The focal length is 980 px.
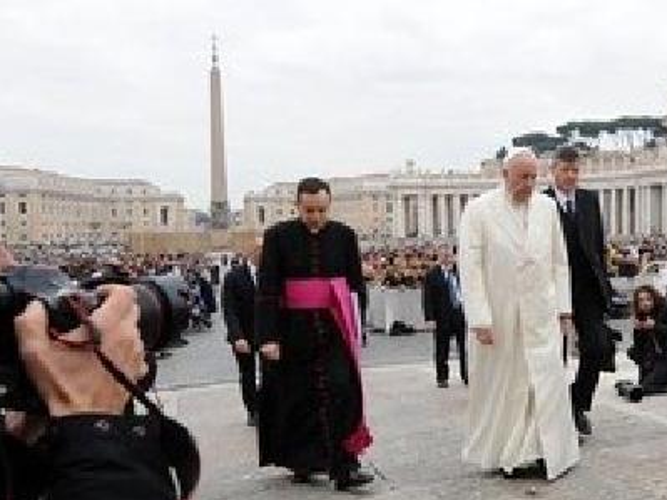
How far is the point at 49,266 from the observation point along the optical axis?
1701mm

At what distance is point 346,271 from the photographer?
247 inches

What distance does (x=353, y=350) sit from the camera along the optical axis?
6.04 metres

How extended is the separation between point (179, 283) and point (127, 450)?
2.40 ft

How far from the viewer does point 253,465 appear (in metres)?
6.72

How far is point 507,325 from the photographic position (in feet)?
19.5

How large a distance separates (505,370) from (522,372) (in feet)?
0.34

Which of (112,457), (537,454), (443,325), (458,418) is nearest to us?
(112,457)

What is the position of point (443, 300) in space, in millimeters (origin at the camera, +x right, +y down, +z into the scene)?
(1424, 647, 12603)

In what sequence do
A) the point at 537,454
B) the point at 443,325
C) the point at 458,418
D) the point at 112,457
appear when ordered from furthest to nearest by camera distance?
the point at 443,325 → the point at 458,418 → the point at 537,454 → the point at 112,457

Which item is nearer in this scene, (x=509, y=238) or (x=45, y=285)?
(x=45, y=285)

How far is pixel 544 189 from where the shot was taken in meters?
7.24

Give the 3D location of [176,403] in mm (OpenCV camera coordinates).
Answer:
(-1683, 1652, 10677)

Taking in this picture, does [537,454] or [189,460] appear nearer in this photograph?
[189,460]

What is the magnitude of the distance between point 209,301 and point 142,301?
871 inches

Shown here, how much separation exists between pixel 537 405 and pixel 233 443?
2.95 metres

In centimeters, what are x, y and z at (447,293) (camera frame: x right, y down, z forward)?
(149, 57, 1279)

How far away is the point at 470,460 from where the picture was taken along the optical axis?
5881 millimetres

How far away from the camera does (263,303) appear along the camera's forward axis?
6052mm

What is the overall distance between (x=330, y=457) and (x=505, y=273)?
1.53 meters

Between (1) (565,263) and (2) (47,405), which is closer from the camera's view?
(2) (47,405)

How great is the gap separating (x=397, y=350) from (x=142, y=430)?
1530cm

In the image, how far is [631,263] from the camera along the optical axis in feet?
81.7
